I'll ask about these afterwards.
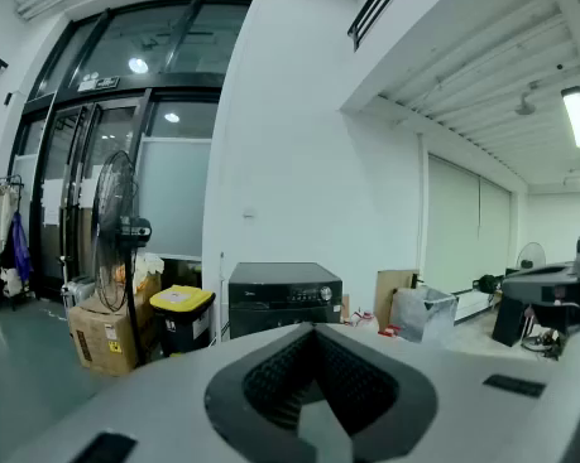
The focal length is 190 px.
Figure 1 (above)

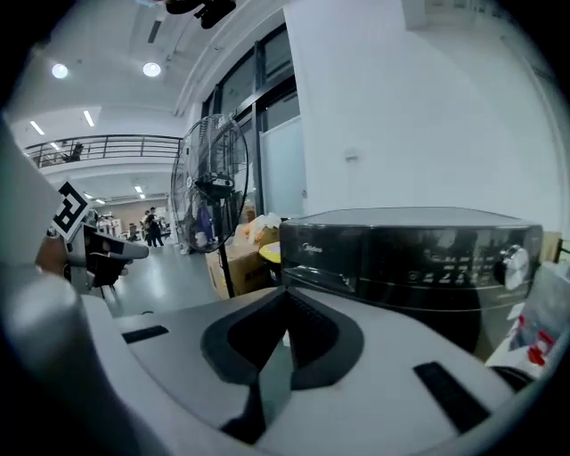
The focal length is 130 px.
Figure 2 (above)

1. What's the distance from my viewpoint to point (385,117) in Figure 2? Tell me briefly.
Somewhere near 2.1 ft.
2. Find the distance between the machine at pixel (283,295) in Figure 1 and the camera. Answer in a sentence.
It's about 3.0 ft away.
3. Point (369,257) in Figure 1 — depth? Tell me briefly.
Somewhere near 6.1 ft.
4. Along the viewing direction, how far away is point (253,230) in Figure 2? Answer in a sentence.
That's 4.5 ft.
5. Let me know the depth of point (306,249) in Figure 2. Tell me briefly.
1.0 ft or so.
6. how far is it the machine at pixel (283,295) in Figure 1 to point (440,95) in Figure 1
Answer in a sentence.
That's roughly 7.9 ft.
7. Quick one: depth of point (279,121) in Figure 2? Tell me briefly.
5.5 ft, roughly.
